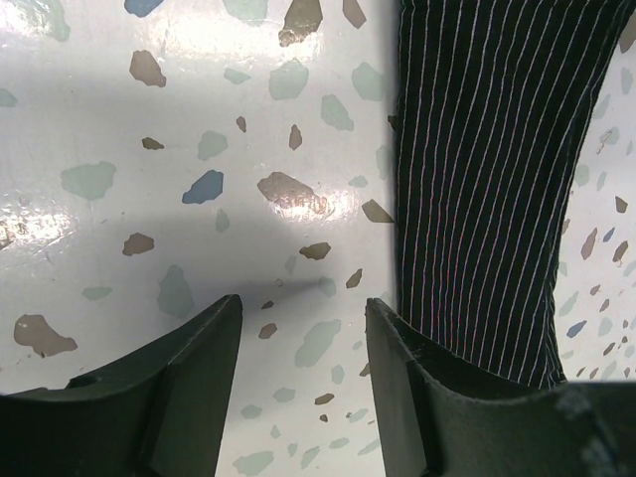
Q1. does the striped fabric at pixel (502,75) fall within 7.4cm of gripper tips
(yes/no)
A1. No

